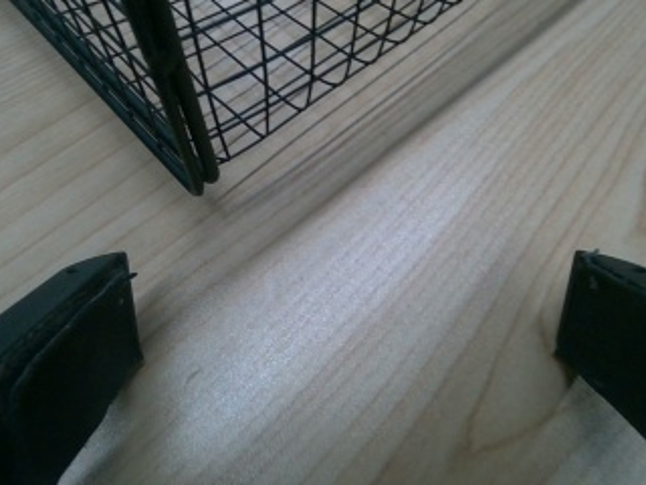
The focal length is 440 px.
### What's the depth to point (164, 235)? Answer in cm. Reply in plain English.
10.7 cm.

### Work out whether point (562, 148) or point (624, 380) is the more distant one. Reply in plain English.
That would be point (562, 148).

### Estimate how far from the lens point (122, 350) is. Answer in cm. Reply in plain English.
Maybe 7.7 cm.

